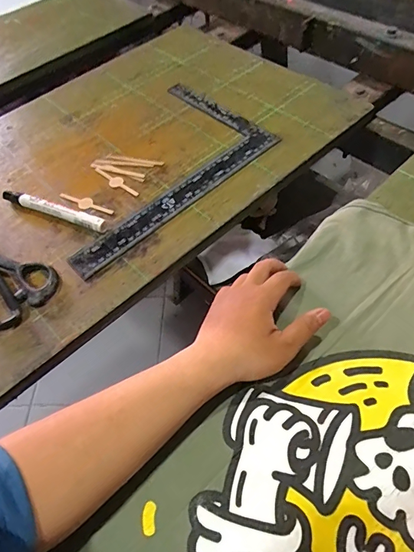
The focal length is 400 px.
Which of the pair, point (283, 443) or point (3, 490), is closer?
point (3, 490)

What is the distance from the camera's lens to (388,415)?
31.5cm

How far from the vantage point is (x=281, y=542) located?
0.274 metres

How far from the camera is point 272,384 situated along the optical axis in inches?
13.23

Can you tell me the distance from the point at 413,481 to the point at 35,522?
0.841 ft

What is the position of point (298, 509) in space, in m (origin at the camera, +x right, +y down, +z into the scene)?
(0.064, 0.165, 0.284)

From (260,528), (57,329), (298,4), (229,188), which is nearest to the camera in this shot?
(260,528)

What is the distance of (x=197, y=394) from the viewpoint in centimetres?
30.1

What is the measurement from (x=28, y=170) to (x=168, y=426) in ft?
1.327

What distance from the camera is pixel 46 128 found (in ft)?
1.941

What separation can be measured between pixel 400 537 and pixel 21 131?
0.644 m

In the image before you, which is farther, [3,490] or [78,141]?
[78,141]

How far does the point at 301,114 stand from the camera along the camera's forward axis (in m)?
0.567

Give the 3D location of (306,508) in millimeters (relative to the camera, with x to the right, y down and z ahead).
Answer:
(71, 164, 284)

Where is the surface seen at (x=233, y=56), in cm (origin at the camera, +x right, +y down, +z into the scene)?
(4.5, -36.7, 67.2)

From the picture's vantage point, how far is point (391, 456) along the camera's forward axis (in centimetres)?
29.8

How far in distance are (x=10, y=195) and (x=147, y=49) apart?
1.299 ft

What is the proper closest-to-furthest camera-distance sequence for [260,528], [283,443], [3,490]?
[3,490]
[260,528]
[283,443]

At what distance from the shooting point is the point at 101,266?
16.80 inches

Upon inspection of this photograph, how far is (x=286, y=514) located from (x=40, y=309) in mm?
285

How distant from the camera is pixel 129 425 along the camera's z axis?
281mm

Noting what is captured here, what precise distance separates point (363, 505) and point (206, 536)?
11.2cm

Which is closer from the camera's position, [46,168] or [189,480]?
[189,480]
